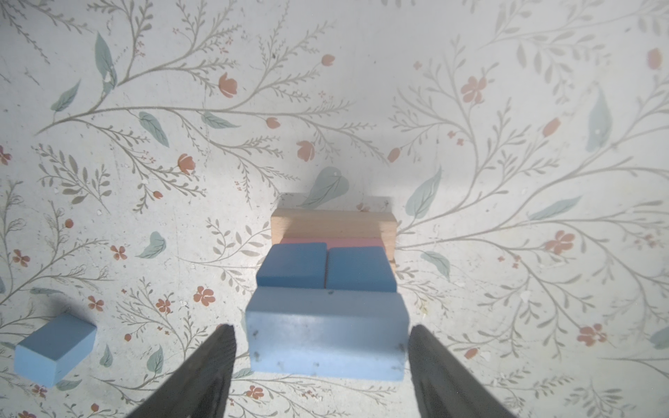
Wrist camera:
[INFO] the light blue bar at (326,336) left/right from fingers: 0.1 in right.
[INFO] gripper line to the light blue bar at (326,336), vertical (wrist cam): 0.4 in up.
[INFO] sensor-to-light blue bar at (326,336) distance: 3.3 in.
